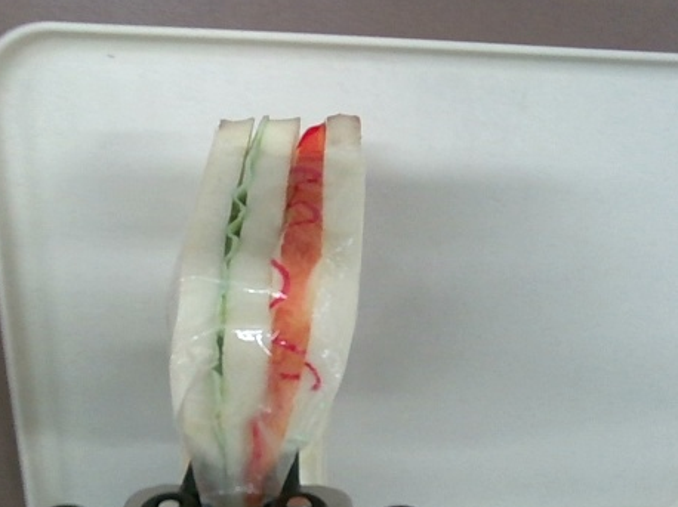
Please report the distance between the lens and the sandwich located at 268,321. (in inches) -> 5.1
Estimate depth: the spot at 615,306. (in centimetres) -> 30.4
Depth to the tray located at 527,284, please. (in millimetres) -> 293
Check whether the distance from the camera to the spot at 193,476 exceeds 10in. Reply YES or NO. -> NO.
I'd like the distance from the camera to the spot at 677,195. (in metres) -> 0.291
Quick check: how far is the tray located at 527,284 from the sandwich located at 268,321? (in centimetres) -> 19.6
